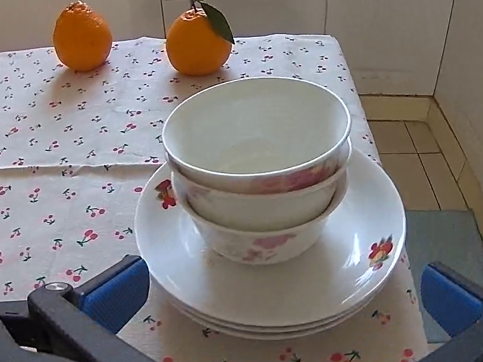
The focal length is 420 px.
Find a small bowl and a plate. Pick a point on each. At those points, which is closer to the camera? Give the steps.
Small bowl: at (255, 212), depth ≈ 21.5 cm
Plate: at (318, 286), depth ≈ 26.7 cm
Depths: 21.5 < 26.7
Closer: small bowl
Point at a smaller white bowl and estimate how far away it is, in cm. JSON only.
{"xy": [255, 248], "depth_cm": 23.7}
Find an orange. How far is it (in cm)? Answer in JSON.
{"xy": [81, 38], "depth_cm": 47.7}
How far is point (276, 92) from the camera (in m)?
0.279
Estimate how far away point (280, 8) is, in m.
1.122
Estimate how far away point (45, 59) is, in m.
0.543
